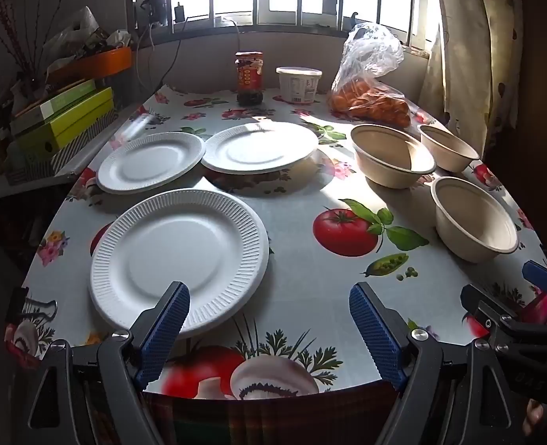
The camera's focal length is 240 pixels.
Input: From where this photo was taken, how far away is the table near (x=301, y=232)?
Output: 9.3 inches
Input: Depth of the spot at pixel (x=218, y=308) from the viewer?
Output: 6.5 inches
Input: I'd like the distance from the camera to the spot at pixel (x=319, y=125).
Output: 17.6 inches
